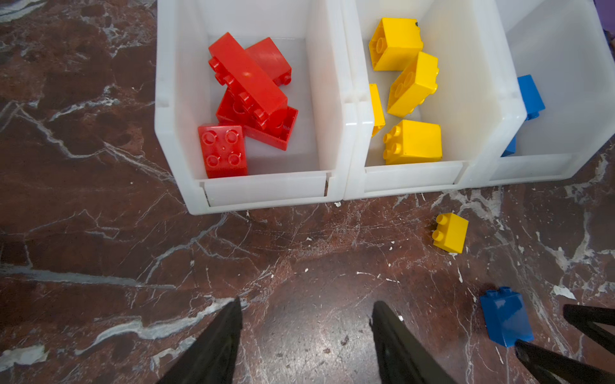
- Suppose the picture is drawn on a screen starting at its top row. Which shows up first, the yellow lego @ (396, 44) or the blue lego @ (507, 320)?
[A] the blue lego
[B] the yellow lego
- [B] the yellow lego
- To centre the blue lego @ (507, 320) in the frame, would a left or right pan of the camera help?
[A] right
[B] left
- [A] right
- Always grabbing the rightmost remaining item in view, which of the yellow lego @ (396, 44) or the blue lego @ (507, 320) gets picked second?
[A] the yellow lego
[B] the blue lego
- [A] the yellow lego
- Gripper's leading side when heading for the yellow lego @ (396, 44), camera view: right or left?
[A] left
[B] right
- [B] right
